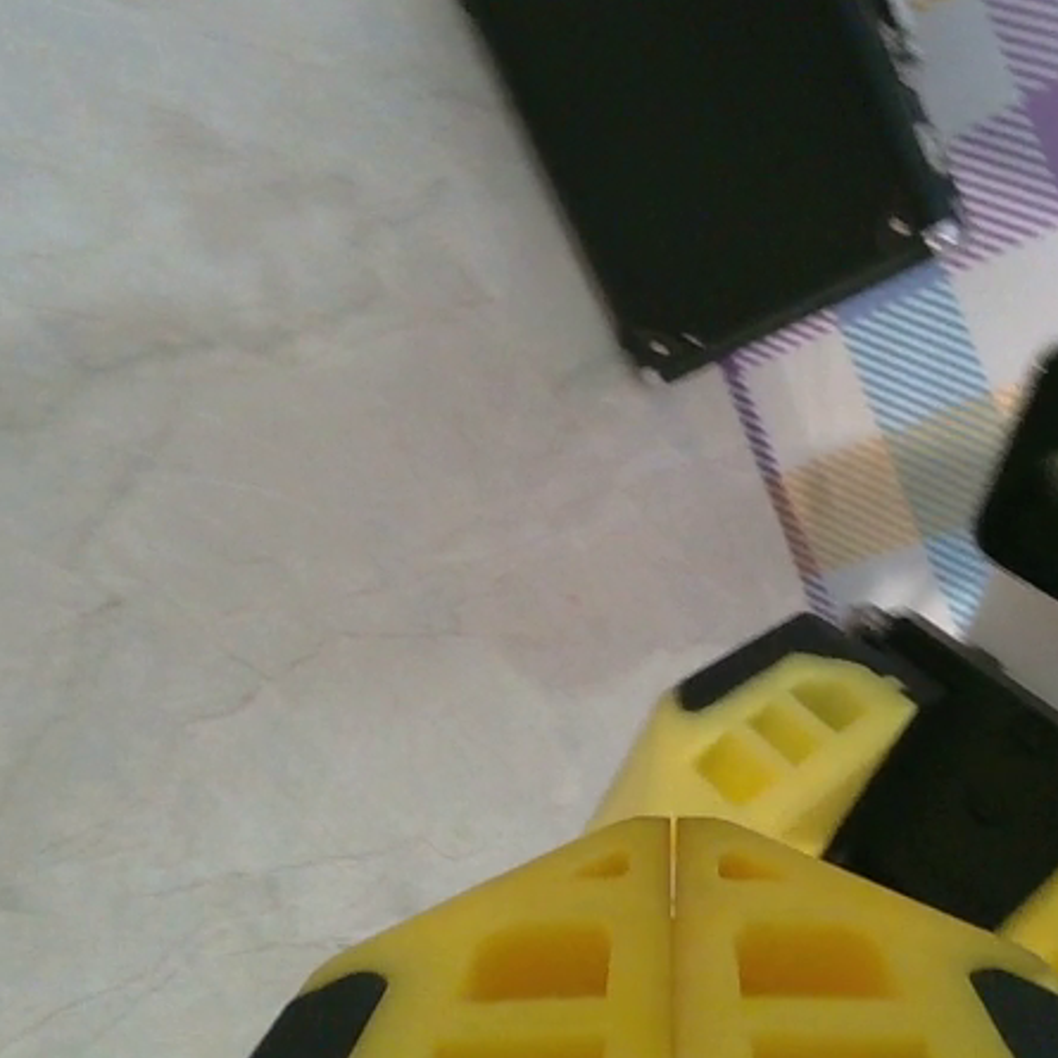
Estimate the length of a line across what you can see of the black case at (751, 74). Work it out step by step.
Physical size ≈ 21.2 cm
Edges: (545, 172), (887, 11)
Apparent size = √((887 − 545)² + (172 − 11)²) = 378 px
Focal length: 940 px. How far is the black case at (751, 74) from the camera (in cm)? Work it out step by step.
Depth = focal length × physical size ÷ apparent size = 940 × 21.2 ÷ 378 = 52.7 cm
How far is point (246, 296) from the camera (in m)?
0.37
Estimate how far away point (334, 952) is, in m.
0.32
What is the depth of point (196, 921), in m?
0.28
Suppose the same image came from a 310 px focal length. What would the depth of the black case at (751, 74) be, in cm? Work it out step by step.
Depth = focal length × physical size ÷ apparent size = 310 × 21.2 ÷ 378 = 17.4 cm
